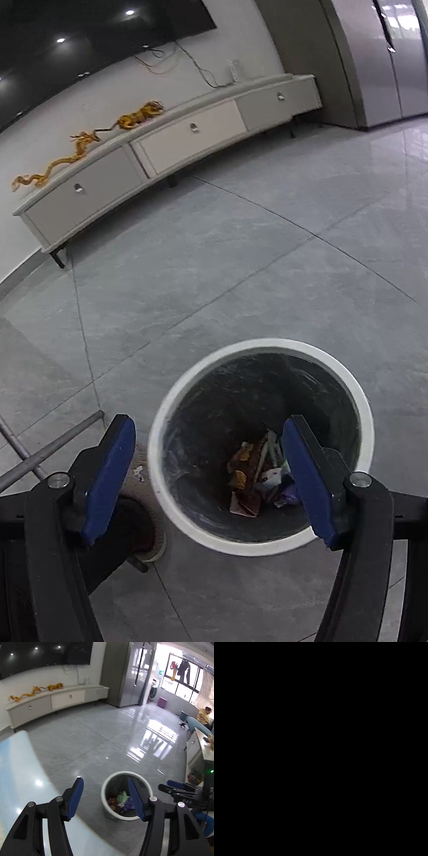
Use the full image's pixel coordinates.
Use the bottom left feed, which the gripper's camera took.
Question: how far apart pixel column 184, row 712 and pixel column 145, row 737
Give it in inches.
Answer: The distance is about 102.3 inches.

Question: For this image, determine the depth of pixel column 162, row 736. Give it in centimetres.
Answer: About 144.7 centimetres.

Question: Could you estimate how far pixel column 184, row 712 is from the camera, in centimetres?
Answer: Somewhere near 248.0 centimetres.

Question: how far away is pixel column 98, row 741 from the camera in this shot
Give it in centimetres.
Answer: I'd estimate 107.6 centimetres.

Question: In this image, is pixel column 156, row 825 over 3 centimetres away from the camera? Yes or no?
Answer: Yes

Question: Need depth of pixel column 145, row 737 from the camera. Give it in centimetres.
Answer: 130.3 centimetres, roughly.

